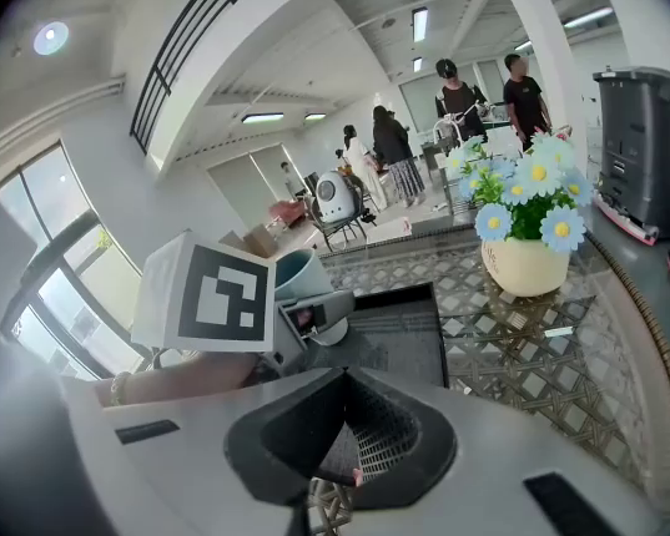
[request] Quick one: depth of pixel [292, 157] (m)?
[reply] 5.30 metres
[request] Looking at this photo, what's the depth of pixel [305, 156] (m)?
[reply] 5.31 metres
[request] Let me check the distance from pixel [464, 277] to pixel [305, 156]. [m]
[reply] 6.21 metres
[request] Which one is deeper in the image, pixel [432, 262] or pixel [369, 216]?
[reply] Pixel [369, 216]
